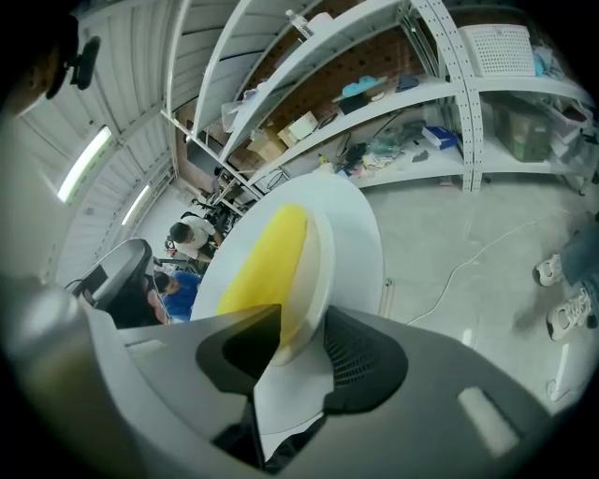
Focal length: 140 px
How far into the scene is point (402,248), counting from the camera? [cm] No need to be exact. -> 66 cm
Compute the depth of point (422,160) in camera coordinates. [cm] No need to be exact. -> 63 cm
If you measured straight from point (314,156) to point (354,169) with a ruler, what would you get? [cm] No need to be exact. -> 67 cm
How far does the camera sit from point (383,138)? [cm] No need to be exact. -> 80 cm
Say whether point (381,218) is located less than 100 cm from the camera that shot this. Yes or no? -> yes
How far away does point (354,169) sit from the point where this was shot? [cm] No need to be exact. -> 95 cm
